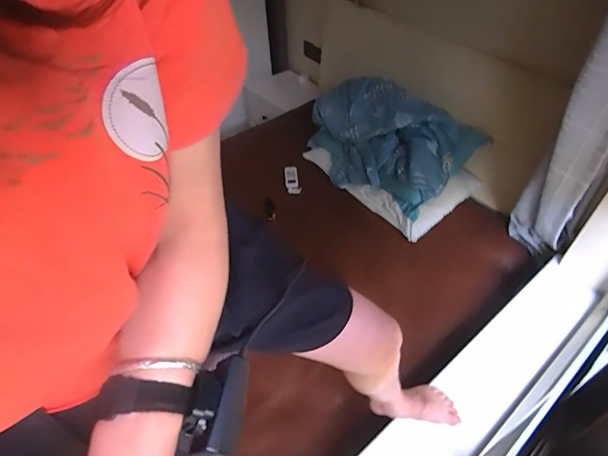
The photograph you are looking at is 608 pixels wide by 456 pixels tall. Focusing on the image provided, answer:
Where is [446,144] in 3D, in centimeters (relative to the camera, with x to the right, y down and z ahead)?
(57.2, -33.3, 153.0)

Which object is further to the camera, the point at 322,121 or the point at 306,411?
the point at 322,121

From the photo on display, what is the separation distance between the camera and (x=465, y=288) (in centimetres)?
162.1

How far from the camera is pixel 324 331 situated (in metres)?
0.557

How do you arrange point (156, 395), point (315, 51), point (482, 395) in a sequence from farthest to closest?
point (315, 51), point (482, 395), point (156, 395)

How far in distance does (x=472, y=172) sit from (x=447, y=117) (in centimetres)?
33.6

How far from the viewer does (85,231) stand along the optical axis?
214 millimetres

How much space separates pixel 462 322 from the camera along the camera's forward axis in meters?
1.540

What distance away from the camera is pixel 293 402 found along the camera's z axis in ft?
3.904

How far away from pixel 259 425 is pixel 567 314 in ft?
3.499

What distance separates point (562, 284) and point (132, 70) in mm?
1476

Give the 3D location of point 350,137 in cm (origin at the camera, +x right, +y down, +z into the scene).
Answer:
(21.7, -41.3, 178.3)

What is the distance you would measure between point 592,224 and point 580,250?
0.110 metres

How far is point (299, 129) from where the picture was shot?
2.043 metres

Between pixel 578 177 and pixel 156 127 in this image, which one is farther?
pixel 578 177

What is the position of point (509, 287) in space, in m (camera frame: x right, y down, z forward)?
(0.804, 0.231, 1.470)

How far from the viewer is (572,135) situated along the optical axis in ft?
3.145

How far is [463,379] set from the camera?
4.624 ft

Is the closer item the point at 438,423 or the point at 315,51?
the point at 438,423

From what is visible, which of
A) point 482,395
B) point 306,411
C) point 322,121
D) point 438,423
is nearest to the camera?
point 438,423

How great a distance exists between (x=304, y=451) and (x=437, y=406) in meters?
0.402

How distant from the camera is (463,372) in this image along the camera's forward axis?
1396 millimetres

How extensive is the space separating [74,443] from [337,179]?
134.1cm
